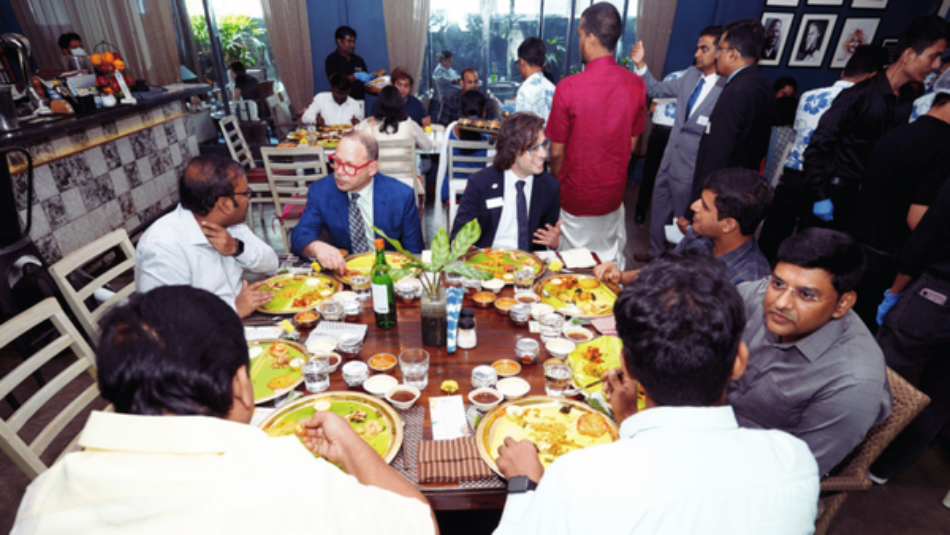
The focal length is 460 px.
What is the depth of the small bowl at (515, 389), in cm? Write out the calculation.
Endpoints: (496, 388), (530, 388)
True span ≈ 12.1 cm
Apparent span = 530 - 496 = 34 px
Depth = focal length · true span / apparent span = 460 · 12.1 / 34 = 163.7 cm
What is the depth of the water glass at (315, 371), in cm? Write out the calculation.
Endpoints: (315, 353), (315, 393)
True span ≈ 13.9 cm
Apparent span = 393 - 353 = 40 px
Depth = focal length · true span / apparent span = 460 · 13.9 / 40 = 159.8 cm
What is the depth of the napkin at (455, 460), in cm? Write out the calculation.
Endpoints: (417, 478), (493, 473)
True span ≈ 21.6 cm
Apparent span = √((493 - 417)² + (478 - 473)²) = 76 px
Depth = focal length · true span / apparent span = 460 · 21.6 / 76 = 130.7 cm
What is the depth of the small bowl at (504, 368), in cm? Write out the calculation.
Endpoints: (493, 368), (521, 365)
True span ≈ 10.4 cm
Apparent span = √((521 - 493)² + (368 - 365)²) = 28 px
Depth = focal length · true span / apparent span = 460 · 10.4 / 28 = 170.9 cm
